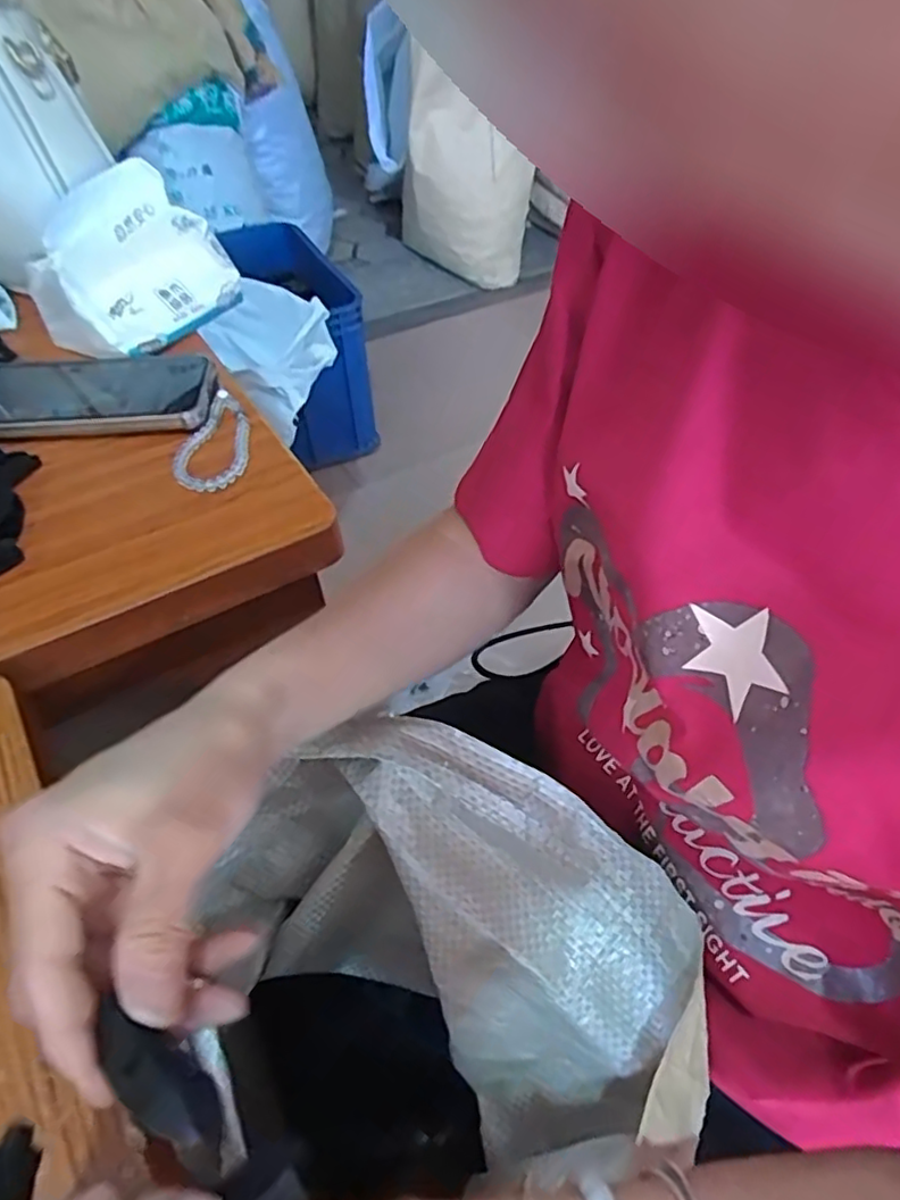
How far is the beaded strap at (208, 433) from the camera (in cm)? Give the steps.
Opposite edges: (239, 402), (182, 487)
True span: about 7.2 cm
Span in pixels = sqrt((239 - 182)^2 + (487 - 402)^2) = 102 px
Focal length: about 690 px
Depth = focal length * true span / span in pixels = 690 * 7.2 / 102 = 48.7 cm
